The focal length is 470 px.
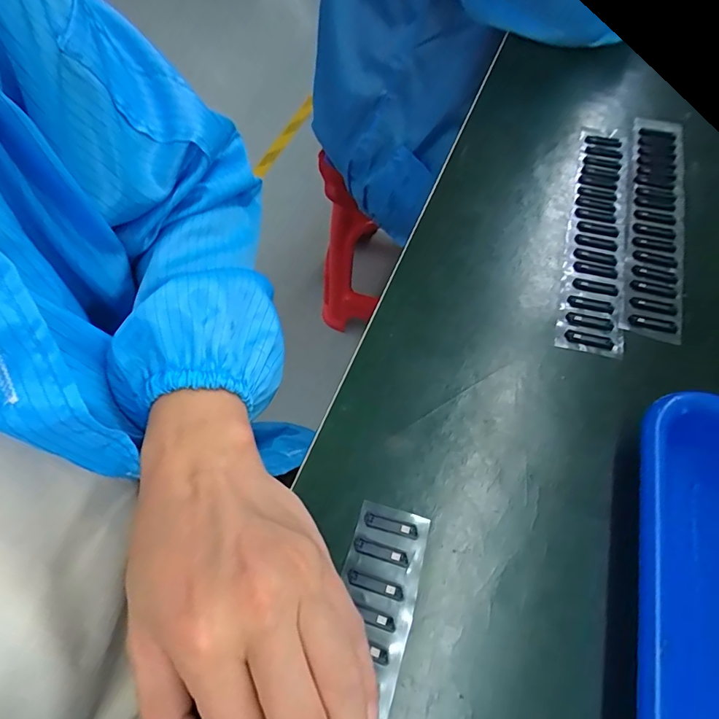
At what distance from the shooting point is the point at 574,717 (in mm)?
197

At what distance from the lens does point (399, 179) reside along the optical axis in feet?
2.422

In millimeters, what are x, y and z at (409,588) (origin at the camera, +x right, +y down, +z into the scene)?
(24, 108, 222)

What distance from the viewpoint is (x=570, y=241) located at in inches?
12.93

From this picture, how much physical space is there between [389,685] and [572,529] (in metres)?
0.112

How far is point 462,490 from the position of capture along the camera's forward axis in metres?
0.244

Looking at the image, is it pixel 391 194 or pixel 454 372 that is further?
pixel 391 194

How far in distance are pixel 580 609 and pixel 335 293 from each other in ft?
3.216

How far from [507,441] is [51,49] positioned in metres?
0.284

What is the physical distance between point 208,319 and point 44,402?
9.1 centimetres

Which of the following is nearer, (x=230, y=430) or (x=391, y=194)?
(x=230, y=430)

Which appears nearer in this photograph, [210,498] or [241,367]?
[210,498]

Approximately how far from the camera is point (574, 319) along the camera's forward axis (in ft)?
0.975

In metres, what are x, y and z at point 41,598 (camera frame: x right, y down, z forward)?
(-0.148, 0.111, 0.219)

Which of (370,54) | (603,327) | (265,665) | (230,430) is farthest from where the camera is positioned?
(370,54)

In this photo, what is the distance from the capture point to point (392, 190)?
2.478 ft

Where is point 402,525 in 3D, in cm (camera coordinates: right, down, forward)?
(2.2, 8.2, 23.4)

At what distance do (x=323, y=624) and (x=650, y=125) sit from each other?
1.488 feet

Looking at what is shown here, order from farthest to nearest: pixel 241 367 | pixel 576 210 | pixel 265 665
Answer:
1. pixel 576 210
2. pixel 241 367
3. pixel 265 665

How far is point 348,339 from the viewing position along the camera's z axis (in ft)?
4.041

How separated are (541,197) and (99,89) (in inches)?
11.27

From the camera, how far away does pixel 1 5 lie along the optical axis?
0.178 m

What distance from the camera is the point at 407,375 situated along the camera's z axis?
0.278 m
